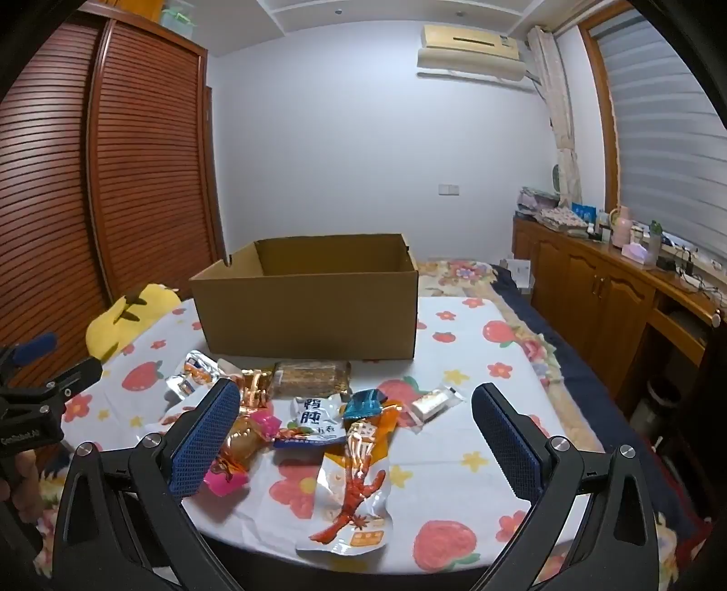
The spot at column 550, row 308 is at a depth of 5.1 ft.
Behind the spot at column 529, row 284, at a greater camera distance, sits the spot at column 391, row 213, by 1.2 ft.
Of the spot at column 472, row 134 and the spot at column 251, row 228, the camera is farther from the spot at column 251, row 228.
